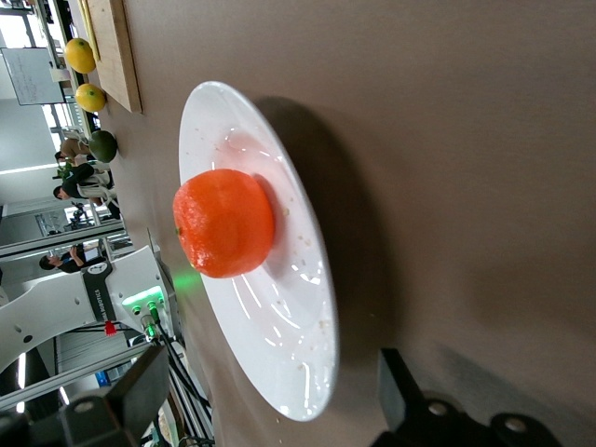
* **closest between the spot at pixel x=41, y=303 and the spot at pixel x=291, y=129:** the spot at pixel x=291, y=129
* **the spot at pixel x=577, y=233 ↔ the spot at pixel x=319, y=335 distance:** 14.0cm
* **the spot at pixel x=493, y=148 distance to camera:** 11.2cm
* **the spot at pixel x=376, y=233 camera depth:** 16.7cm
* **the spot at pixel x=319, y=335 camera distance:** 20.5cm
